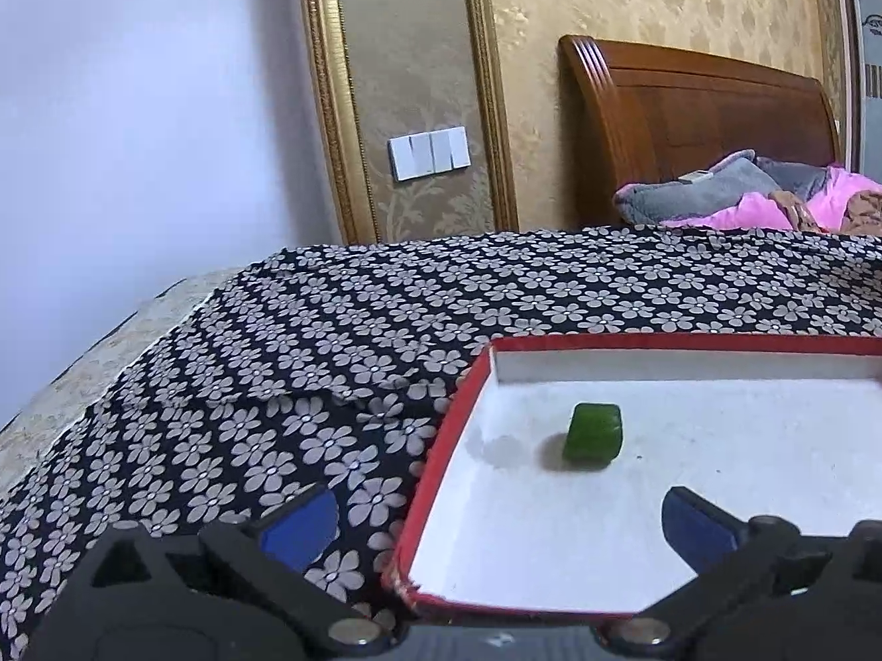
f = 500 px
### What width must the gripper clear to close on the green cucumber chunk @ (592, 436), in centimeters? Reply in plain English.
In reality, the green cucumber chunk @ (592, 436) is 3.1cm wide.

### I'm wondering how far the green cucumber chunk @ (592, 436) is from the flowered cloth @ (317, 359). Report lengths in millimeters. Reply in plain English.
Straight-line distance, the flowered cloth @ (317, 359) to the green cucumber chunk @ (592, 436): 270mm.

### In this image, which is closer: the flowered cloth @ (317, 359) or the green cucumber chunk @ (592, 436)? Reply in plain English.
Out of the flowered cloth @ (317, 359) and the green cucumber chunk @ (592, 436), closest to the camera is the green cucumber chunk.

